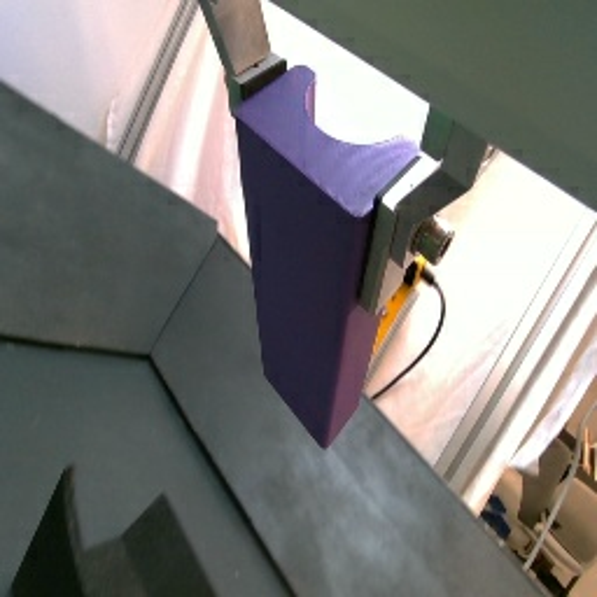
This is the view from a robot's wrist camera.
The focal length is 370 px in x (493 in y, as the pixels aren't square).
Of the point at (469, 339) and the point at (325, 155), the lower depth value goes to the point at (325, 155).
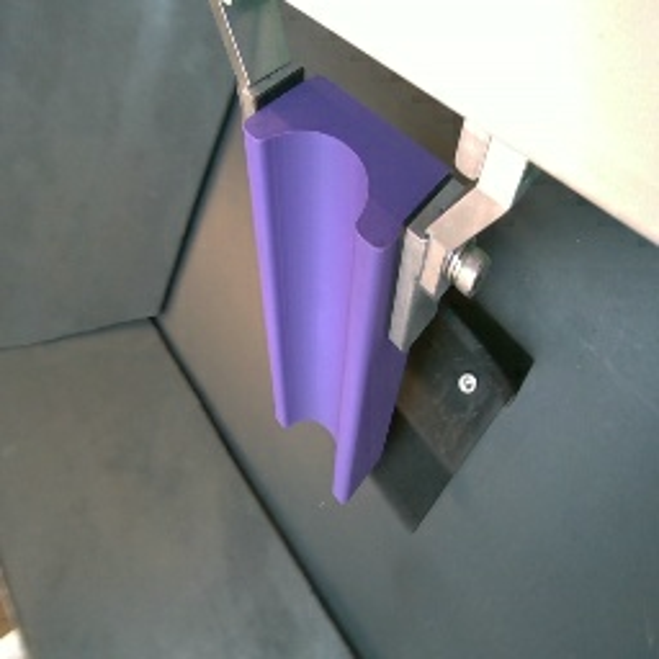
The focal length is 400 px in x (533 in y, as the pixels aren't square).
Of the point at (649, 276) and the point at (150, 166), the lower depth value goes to the point at (649, 276).
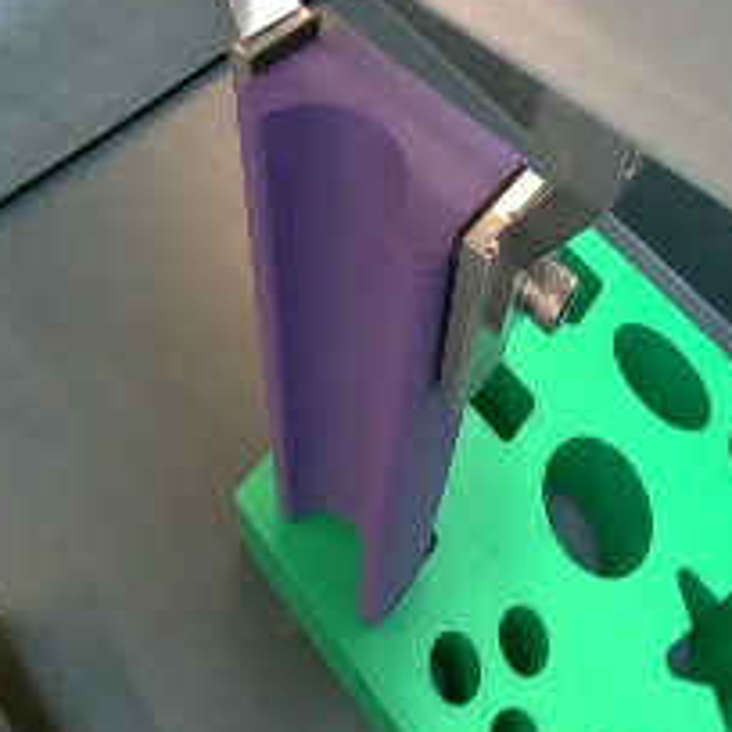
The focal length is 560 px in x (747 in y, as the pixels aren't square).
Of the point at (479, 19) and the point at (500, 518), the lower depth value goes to the point at (479, 19).
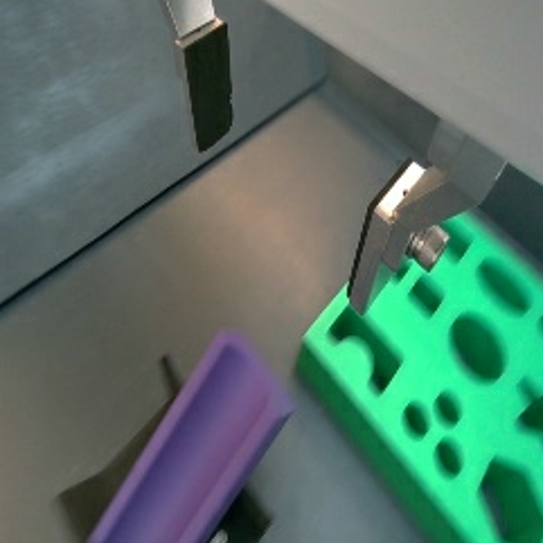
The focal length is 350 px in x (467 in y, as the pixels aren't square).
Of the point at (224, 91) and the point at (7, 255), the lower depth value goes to the point at (224, 91).
